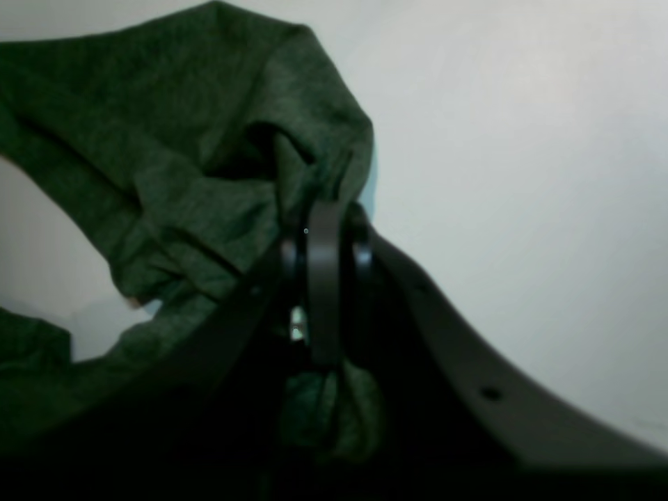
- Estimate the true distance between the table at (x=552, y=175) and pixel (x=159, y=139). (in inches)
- 6.0in
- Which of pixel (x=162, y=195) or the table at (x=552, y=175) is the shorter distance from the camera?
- the table at (x=552, y=175)
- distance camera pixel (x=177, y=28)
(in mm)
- 163mm
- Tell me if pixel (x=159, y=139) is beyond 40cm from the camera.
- nope
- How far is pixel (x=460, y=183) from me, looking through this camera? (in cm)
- 12.3cm
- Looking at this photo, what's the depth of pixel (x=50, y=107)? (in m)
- 0.185m
